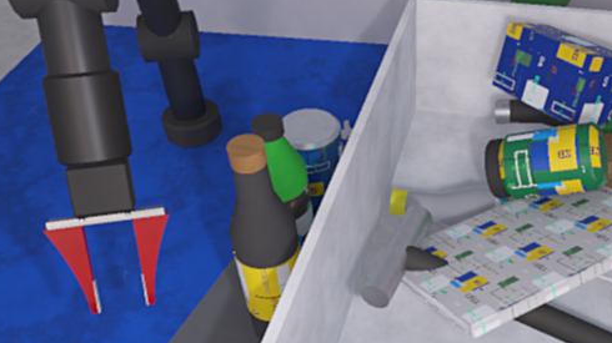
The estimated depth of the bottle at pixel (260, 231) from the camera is 59 centimetres.
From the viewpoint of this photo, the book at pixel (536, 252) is 57 centimetres away.
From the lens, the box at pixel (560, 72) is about 71 centimetres away.
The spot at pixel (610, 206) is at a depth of 61 centimetres.
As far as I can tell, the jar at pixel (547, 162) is 62 centimetres from the camera.
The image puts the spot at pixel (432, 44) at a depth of 90 centimetres.
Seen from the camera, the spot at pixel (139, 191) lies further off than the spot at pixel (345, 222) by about 25 centimetres.
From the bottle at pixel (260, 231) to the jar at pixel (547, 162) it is 27 centimetres.
